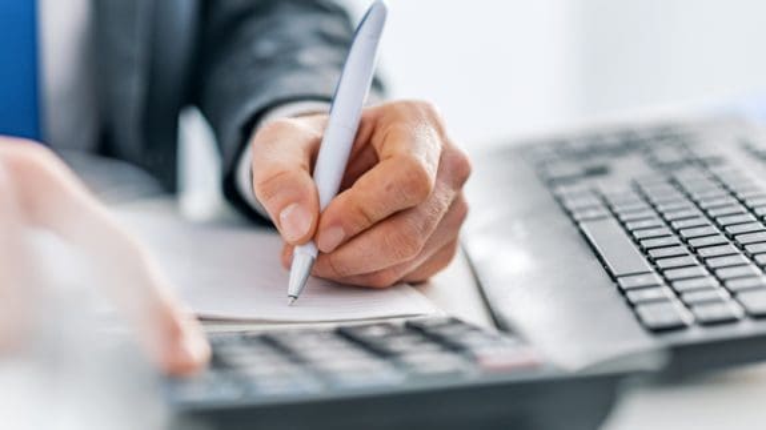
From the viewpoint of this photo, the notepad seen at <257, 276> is 76.6 cm away.
